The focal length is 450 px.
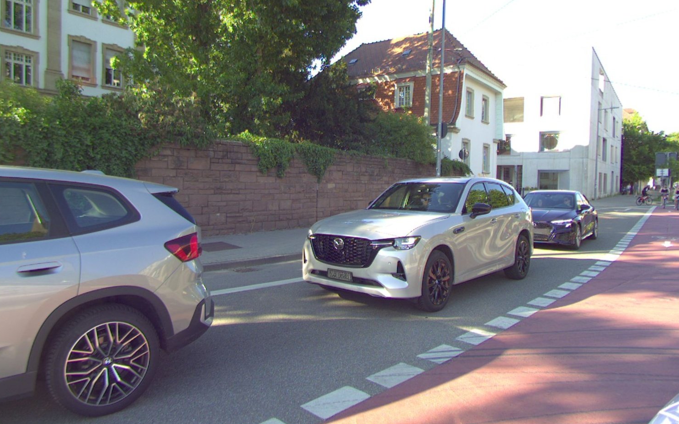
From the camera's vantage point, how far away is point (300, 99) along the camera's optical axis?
691 inches

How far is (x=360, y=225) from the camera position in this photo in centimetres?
569

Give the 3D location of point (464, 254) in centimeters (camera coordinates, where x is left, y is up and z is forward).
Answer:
(-165, -54, 618)

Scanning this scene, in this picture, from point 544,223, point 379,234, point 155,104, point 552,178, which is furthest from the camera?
point 552,178

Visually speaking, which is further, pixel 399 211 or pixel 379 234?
pixel 399 211

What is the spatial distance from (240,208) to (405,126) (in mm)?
10118

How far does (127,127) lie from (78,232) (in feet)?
24.1

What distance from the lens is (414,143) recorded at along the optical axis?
19.8 m

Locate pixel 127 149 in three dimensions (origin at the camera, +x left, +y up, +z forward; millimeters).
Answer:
(4560, 1294, 9406)

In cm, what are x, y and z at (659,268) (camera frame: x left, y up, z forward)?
(-586, -99, 881)

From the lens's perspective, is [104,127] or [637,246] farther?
[637,246]

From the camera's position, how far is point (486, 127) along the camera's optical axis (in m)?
30.5

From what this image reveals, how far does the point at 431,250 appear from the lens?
547cm

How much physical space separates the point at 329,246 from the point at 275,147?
24.0ft

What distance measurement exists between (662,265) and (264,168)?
9081mm

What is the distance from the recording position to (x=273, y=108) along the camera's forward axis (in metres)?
15.4

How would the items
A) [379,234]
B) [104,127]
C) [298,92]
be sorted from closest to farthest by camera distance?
[379,234]
[104,127]
[298,92]

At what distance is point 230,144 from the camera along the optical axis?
1160cm

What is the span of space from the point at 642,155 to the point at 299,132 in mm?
67150

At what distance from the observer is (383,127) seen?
20.1 meters

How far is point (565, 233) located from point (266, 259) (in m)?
7.09

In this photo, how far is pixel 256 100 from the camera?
1371 cm

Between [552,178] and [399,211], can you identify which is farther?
[552,178]
